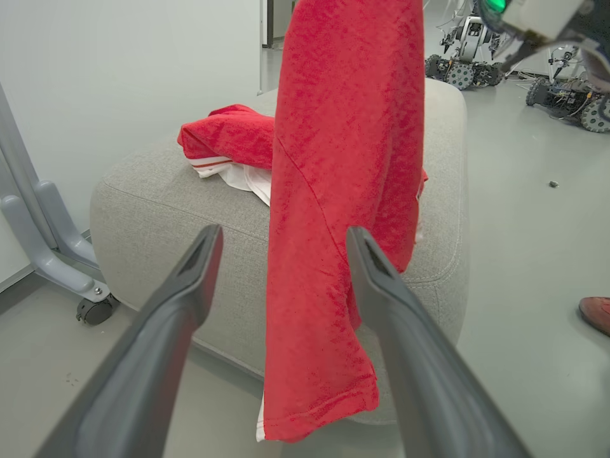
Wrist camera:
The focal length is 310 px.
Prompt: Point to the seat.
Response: (154, 210)

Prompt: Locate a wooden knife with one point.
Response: Wooden knife not found

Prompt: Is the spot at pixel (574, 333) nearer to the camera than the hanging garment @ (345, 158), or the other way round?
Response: The hanging garment @ (345, 158)

